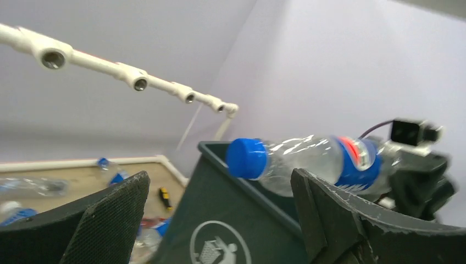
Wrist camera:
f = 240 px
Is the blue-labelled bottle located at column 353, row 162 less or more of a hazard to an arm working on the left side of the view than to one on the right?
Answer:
less
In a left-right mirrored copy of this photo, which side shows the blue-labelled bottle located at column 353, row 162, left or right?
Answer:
left
